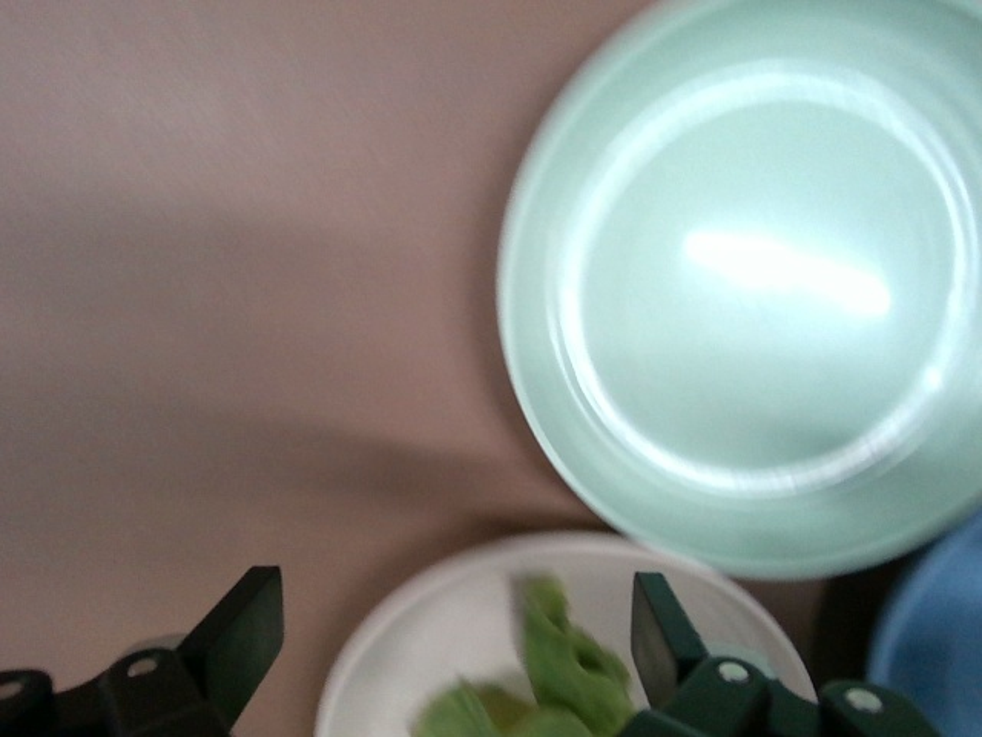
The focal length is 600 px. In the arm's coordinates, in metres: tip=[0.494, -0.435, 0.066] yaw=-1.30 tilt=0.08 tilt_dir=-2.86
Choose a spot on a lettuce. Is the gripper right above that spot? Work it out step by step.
Lettuce: at (574, 676)
Where the gripper would land: (469, 502)
Gap right in the picture ≈ 0.039 m
Gap up in the picture ≈ -0.065 m
Picture right, in the arm's axes = (cos(yaw), sin(yaw)) = (cos(-1.30), sin(-1.30)) = (0.267, -0.964)
Picture up, in the arm's axes = (-sin(yaw), cos(yaw)) = (0.964, 0.267)
Move = gap right × picture right + gap up × picture up = 0.039 × (0.267, -0.964) + (-0.065) × (0.964, 0.267) = (-0.052, -0.055) m
Goal = tip + move = (0.494, -0.435) + (-0.052, -0.055) = (0.442, -0.490) m
Distance to move = √((-0.052)² + (-0.055)²) = 0.076 m
Lined up (within 0.02 m)? 0.076 ≥ 0.02, so no
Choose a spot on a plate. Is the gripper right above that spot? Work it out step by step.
Plate: at (390, 659)
Where the gripper would land: (469, 502)
Gap right in the picture ≈ -0.032 m
Gap up in the picture ≈ -0.060 m
Picture right, in the arm's axes = (cos(yaw), sin(yaw)) = (cos(-1.30), sin(-1.30)) = (0.267, -0.964)
Picture up, in the arm's axes = (-sin(yaw), cos(yaw)) = (0.964, 0.267)
Move = gap right × picture right + gap up × picture up = -0.032 × (0.267, -0.964) + (-0.060) × (0.964, 0.267) = (-0.066, 0.015) m
Goal = tip + move = (0.494, -0.435) + (-0.066, 0.015) = (0.428, -0.420) m
Distance to move = √((-0.066)² + 0.015²) = 0.068 m
Lined up (within 0.02 m)? 0.068 ≥ 0.02, so no
